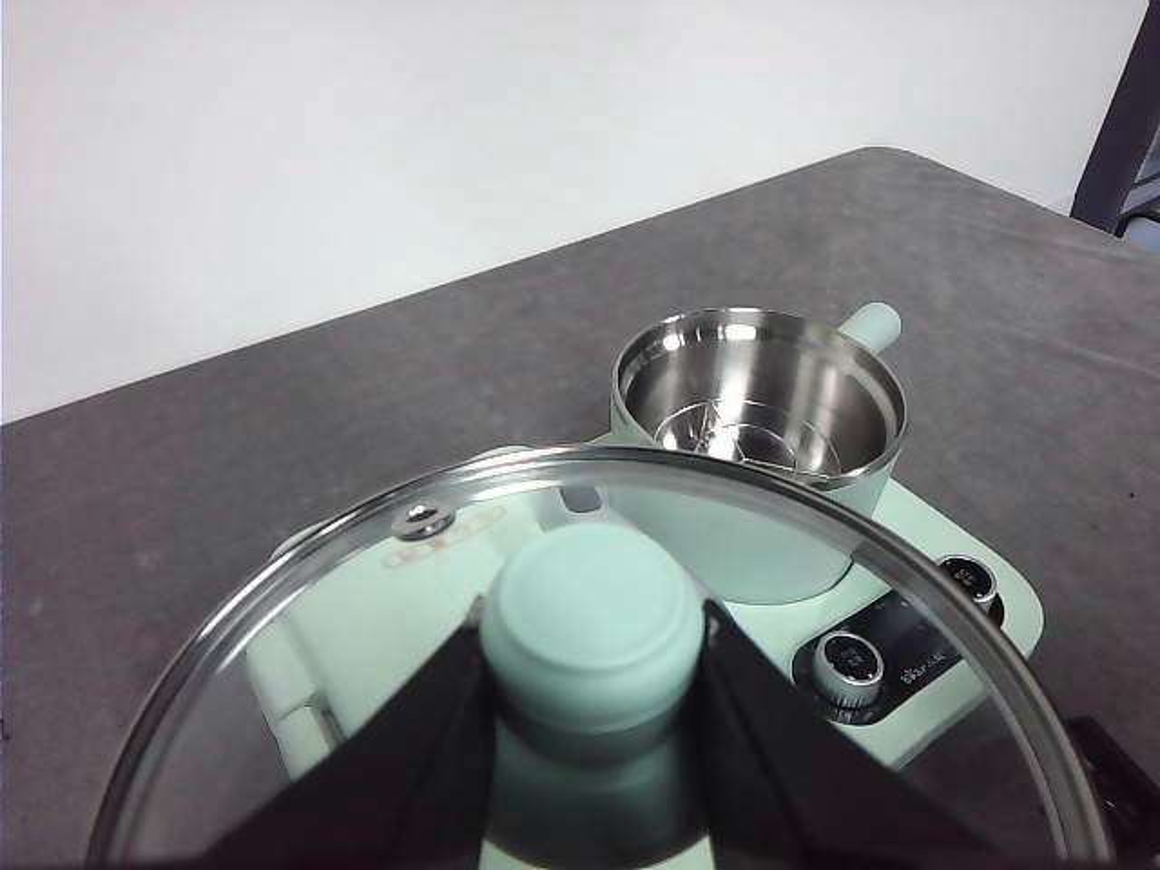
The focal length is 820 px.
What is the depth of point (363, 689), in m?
0.180
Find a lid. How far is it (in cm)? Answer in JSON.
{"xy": [361, 597], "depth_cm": 17.5}
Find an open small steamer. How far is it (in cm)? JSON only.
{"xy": [763, 408], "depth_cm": 51.3}
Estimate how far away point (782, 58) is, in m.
0.891
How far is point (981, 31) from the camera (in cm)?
106.2
